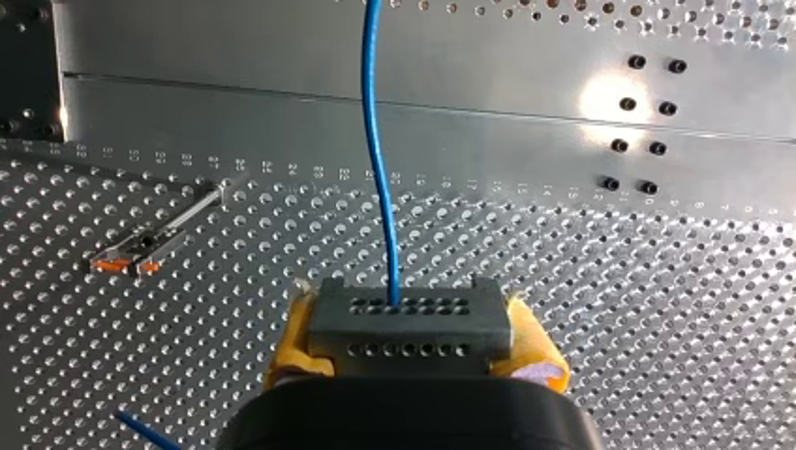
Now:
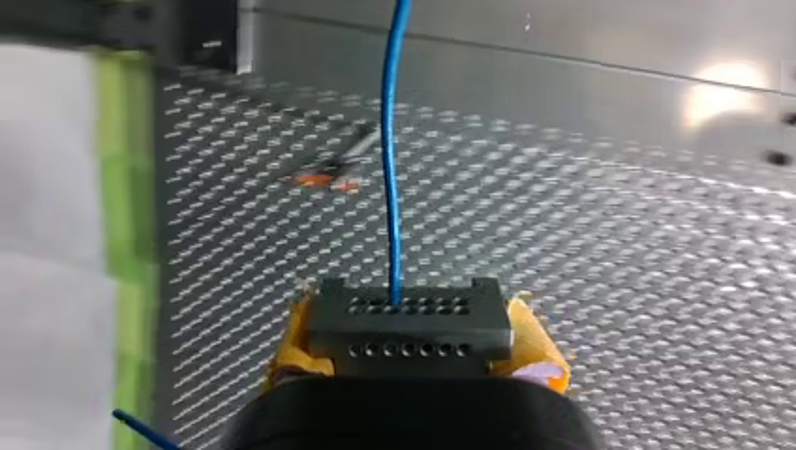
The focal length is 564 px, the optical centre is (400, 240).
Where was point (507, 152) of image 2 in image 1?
[357, 199]
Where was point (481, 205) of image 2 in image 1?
[339, 253]
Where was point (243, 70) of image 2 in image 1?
[67, 138]
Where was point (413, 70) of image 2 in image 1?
[250, 125]
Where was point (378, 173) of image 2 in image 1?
[228, 231]
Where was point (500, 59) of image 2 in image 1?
[335, 108]
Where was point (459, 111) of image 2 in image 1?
[302, 163]
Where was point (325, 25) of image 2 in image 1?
[149, 85]
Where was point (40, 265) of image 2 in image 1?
out of view
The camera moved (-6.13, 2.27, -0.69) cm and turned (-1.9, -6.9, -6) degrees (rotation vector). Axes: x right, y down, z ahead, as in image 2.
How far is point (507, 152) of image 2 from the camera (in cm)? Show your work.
Same point in image 1: (357, 199)
Lens distortion: small
Without the rotation = (357, 199) rotated by (1.9, 6.9, 6) degrees = (430, 180)
Shift in x = 430 - 507 = -77 px
Pixels from centre = 430 - 400 = 30 px
Depth = (focal length * move right - pixels from centre * move ahead) / shift = (564 * (-6.13) - 30 * (-0.69)) / (-77) = (-3457.32 - (-20.7)) / (-77) = -3436.62 / (-77) = 44.6 cm
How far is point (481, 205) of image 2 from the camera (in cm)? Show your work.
Same point in image 1: (339, 253)
Lens distortion: small
Without the rotation = (339, 253) rotated by (1.9, 6.9, 6) degrees = (407, 231)
Shift in x = 407 - 481 = -74 px
Pixels from centre = 407 - 400 = 7 px
Depth = (focal length * move right - pixels from centre * move ahead) / shift = (564 * (-6.13) - 7 * (-0.69)) / (-74) = (-3457.32 - (-4.83)) / (-74) = -3452.49 / (-74) = 46.7 cm
